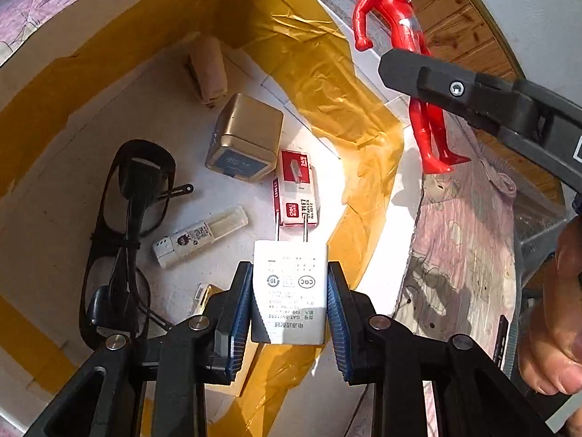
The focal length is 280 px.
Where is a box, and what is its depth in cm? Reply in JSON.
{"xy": [116, 2], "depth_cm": 10.7}
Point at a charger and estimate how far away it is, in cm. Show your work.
Position in the image: (290, 298)
Opposite edges: (253, 277), (326, 279)
Apparent span = sqrt((326 - 253)^2 + (279 - 277)^2) = 73 px
Physical span: about 2.9 cm
Distance = focal length * physical span / apparent span = 280 * 2.9 / 73 = 11.1 cm
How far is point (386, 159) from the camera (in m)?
0.241
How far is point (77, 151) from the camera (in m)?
0.168
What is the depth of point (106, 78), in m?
0.164
